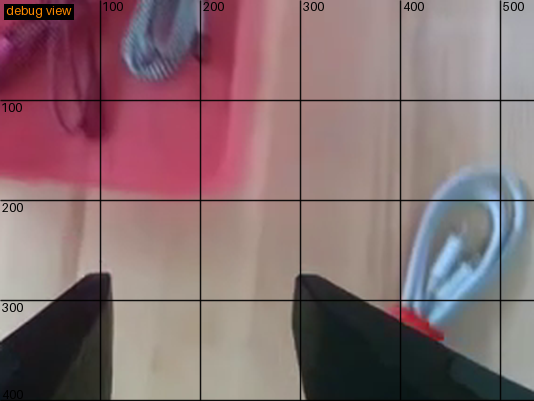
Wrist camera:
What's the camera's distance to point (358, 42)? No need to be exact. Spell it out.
Eleven inches
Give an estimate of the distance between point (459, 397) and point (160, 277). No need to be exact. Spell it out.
Nine inches
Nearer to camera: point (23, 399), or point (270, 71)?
Point (23, 399)
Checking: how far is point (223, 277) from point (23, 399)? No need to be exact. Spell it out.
Nine inches
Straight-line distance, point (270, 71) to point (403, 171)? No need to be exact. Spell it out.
Three inches
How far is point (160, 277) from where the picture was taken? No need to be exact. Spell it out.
Eleven inches
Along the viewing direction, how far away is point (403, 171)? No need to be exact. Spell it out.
Eleven inches
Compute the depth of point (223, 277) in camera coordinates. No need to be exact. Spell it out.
Eleven inches
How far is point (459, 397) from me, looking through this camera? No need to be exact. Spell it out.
Three inches
